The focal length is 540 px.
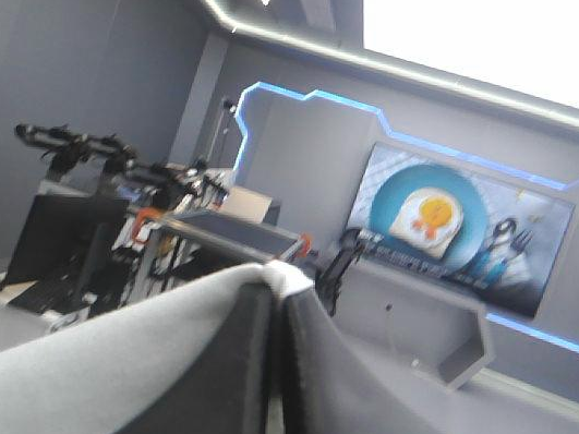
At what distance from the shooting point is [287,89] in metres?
4.156

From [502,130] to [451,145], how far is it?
13.43 inches

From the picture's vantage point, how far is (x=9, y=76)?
7.828 ft

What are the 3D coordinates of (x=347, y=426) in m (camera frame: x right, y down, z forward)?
(0.007, 0.026, 0.070)

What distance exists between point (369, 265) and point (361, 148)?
34.18 inches

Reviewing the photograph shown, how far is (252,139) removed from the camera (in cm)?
424.0

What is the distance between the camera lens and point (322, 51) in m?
3.917

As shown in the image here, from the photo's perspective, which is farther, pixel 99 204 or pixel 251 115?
pixel 251 115

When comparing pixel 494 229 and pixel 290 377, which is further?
pixel 494 229

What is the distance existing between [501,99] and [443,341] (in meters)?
1.774

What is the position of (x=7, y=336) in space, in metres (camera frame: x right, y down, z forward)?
(-0.855, 0.360, 1.645)

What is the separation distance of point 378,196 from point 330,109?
2.484 feet

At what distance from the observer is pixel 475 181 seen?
12.637 ft

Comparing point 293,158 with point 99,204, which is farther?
point 293,158

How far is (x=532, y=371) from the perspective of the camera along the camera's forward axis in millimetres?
3829

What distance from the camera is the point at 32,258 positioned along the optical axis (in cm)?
164.0

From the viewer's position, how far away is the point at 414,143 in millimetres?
3947
